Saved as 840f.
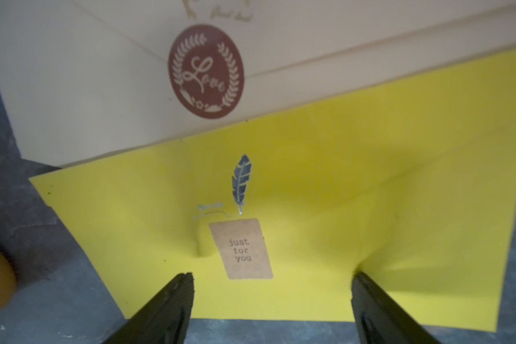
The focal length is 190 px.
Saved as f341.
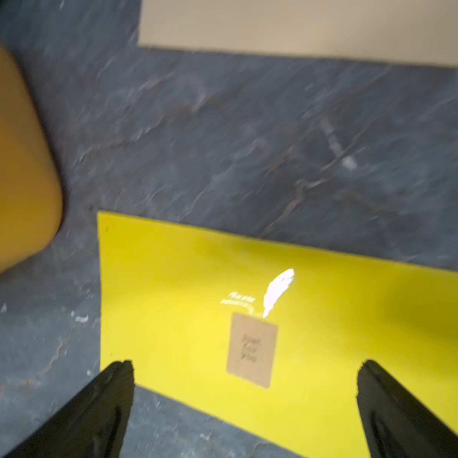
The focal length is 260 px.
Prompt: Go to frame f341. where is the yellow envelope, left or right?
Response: Right

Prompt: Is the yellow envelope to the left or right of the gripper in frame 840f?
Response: Right

